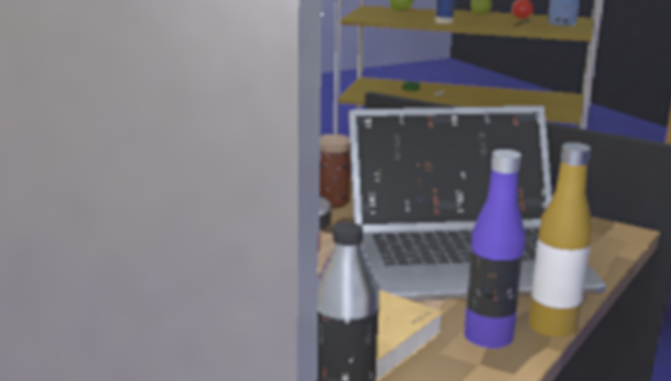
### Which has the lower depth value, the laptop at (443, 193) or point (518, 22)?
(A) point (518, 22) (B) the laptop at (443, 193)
B

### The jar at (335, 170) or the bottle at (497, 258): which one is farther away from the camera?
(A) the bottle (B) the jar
B

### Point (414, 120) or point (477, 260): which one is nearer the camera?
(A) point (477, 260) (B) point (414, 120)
A

